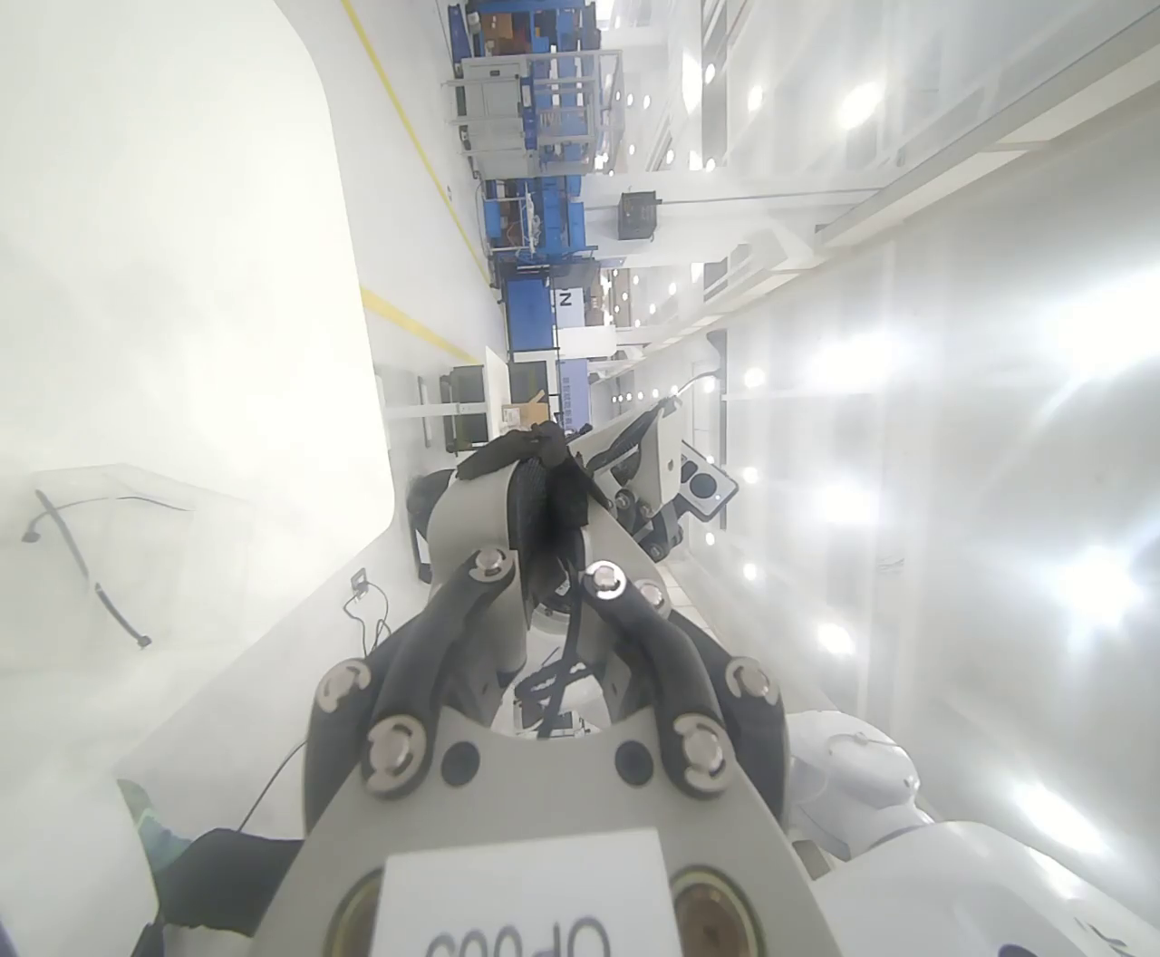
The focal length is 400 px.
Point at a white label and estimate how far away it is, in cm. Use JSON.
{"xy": [594, 895], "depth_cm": 4.8}
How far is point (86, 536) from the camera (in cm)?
21.9
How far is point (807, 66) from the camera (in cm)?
435.1
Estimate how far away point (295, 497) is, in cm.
39.5
